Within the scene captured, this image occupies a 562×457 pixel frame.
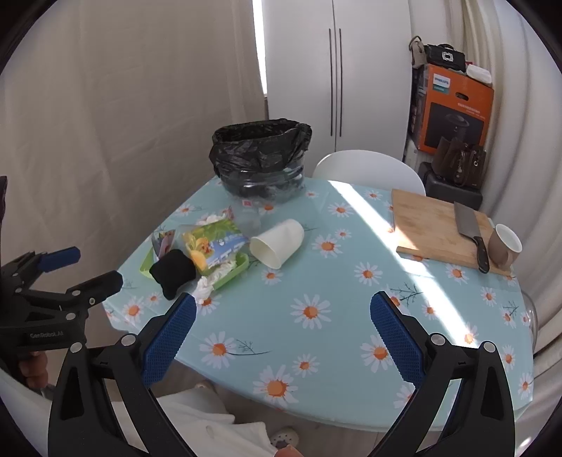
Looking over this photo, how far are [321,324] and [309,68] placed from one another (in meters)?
1.466

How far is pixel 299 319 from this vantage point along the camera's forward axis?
12.70 inches

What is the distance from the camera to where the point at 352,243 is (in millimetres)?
439

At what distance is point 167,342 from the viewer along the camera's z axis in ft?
0.247

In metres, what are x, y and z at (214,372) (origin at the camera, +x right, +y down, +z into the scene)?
(-0.096, 0.202, 0.259)

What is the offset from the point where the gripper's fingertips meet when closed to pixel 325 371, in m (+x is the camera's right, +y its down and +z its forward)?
(0.063, 0.156, 0.125)

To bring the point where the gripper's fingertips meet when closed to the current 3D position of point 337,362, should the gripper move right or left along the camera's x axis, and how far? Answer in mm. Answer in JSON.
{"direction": "right", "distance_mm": 80}

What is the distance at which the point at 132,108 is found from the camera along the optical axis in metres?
0.509

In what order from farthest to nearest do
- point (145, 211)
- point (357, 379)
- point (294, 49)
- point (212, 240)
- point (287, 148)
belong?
point (294, 49) → point (145, 211) → point (287, 148) → point (212, 240) → point (357, 379)

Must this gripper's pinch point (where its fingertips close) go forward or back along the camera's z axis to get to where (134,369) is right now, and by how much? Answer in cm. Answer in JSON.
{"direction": "back", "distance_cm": 8.0}

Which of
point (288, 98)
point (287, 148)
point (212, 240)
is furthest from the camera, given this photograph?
point (288, 98)

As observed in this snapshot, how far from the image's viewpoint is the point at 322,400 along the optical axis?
0.726 ft

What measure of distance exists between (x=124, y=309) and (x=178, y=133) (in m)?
0.707

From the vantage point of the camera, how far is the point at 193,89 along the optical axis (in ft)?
2.417

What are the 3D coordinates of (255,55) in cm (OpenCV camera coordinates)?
(-16.5, -116.9, 105.4)

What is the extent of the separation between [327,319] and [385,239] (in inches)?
9.26

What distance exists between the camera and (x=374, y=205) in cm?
54.1

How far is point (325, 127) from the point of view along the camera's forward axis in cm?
135.7

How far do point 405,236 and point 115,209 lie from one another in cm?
83.8

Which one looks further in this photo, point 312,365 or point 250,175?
point 250,175

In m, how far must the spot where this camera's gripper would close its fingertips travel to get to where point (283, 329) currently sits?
0.213

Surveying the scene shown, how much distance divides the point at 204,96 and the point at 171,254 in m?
0.823

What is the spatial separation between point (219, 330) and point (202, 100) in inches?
37.32

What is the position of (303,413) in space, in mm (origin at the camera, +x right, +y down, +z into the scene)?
(31, 237, 211)

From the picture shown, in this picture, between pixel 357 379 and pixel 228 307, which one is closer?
pixel 357 379

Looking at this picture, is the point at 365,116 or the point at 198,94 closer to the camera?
the point at 198,94

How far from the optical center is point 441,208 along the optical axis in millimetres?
484
